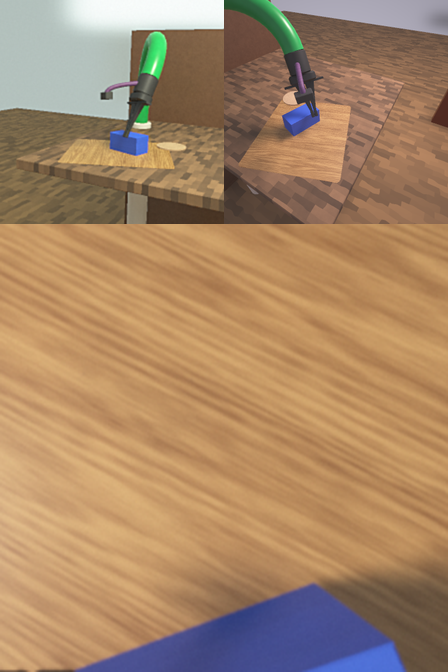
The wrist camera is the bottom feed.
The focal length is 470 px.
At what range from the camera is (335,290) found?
174mm

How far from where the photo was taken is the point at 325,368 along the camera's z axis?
172mm

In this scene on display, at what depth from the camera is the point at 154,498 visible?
6.40 inches

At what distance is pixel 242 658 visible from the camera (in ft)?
0.413

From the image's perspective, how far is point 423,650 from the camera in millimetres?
172

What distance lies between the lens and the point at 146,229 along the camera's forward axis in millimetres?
167

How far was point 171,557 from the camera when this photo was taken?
16.2 cm
